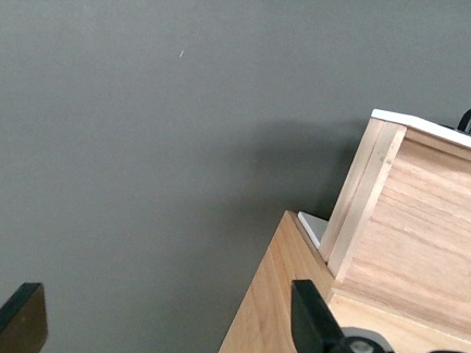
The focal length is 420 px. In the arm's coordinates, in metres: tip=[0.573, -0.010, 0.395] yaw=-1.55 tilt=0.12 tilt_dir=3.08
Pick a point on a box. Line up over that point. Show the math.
Box: at (282, 318)
Where the gripper would land: (192, 134)
Gap right in the picture: about 0.098 m
Gap up in the picture: about -0.185 m
Picture right, in the arm's axes = (cos(yaw), sin(yaw)) = (cos(-1.55), sin(-1.55)) = (0.021, -1.000)
Picture up, in the arm's axes = (-sin(yaw), cos(yaw)) = (1.000, 0.021)
Move = gap right * picture right + gap up * picture up = 0.098 * (0.021, -1.000) + (-0.185) * (1.000, 0.021) = (-0.183, -0.102) m
New position = tip + move = (0.573, -0.010) + (-0.183, -0.102) = (0.390, -0.112) m
Length of the move = sqrt((-0.183)^2 + (-0.102)^2) = 0.210 m
Lined up before moving (within 0.02 m)? 0.210 >= 0.02, so no
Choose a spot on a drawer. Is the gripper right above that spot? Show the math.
Drawer: at (438, 228)
Where the gripper would land: (192, 134)
Gap right in the picture: about 0.272 m
Gap up in the picture: about -0.089 m
Picture right, in the arm's axes = (cos(yaw), sin(yaw)) = (cos(-1.55), sin(-1.55)) = (0.021, -1.000)
Picture up, in the arm's axes = (-sin(yaw), cos(yaw)) = (1.000, 0.021)
Move = gap right * picture right + gap up * picture up = 0.272 * (0.021, -1.000) + (-0.089) * (1.000, 0.021) = (-0.083, -0.274) m
New position = tip + move = (0.573, -0.010) + (-0.083, -0.274) = (0.490, -0.284) m
Length of the move = sqrt((-0.083)^2 + (-0.274)^2) = 0.286 m
Lined up (within 0.02 m)? 0.286 >= 0.02, so no
